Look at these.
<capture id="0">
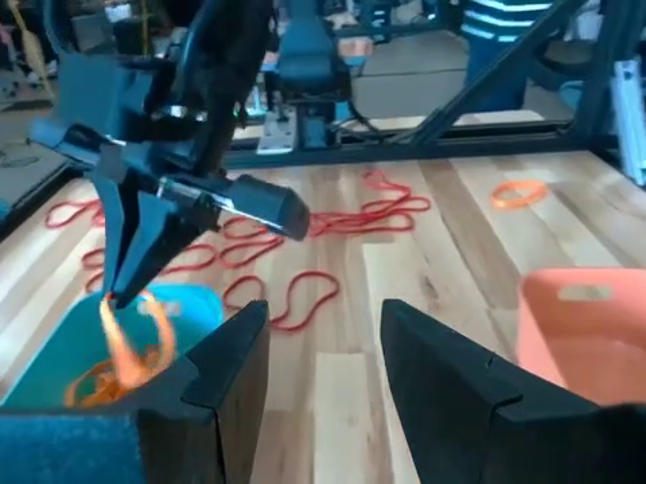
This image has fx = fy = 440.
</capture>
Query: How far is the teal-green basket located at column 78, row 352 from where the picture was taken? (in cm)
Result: approximately 27.5 centimeters
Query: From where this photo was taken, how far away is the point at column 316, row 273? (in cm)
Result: approximately 40.0 centimeters
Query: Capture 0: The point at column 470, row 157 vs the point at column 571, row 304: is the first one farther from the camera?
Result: yep
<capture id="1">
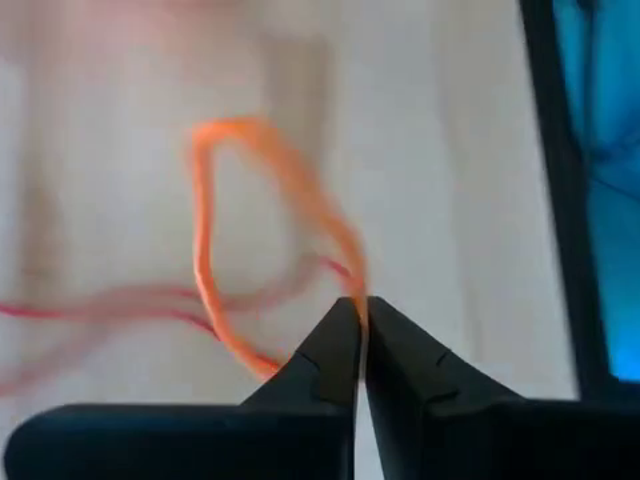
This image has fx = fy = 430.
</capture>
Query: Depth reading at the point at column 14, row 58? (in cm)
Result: approximately 16.3 centimeters
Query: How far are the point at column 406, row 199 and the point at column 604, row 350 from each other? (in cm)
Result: approximately 11.8 centimeters
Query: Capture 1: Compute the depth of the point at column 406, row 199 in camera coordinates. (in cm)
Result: approximately 18.8 centimeters
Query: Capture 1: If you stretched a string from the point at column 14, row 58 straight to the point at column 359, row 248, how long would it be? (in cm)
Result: approximately 15.2 centimeters
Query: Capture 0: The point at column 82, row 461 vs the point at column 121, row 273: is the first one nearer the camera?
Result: yep
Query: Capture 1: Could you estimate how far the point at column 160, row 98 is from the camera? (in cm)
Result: approximately 17.3 centimeters
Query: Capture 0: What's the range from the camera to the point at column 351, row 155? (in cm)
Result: approximately 60.3 centimeters
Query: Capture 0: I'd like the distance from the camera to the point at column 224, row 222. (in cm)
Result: approximately 48.3 centimeters
